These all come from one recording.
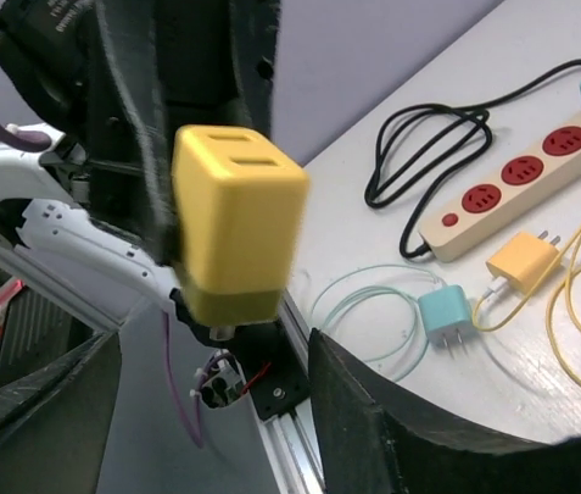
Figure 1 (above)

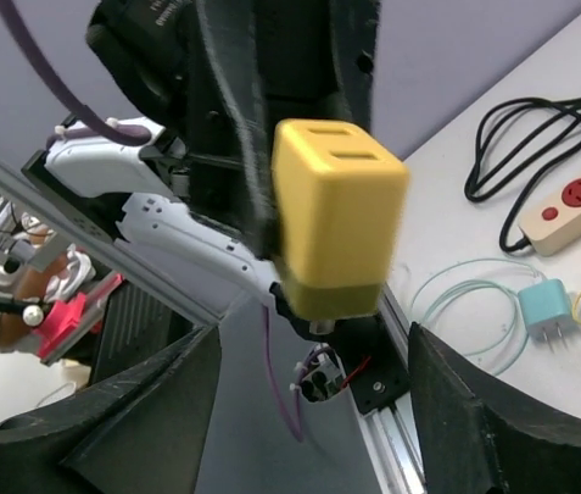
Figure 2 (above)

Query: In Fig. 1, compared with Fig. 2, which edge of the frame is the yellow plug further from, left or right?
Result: Right.
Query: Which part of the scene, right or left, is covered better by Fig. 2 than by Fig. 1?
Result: Left.
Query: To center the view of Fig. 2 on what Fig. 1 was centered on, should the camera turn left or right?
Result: Right.
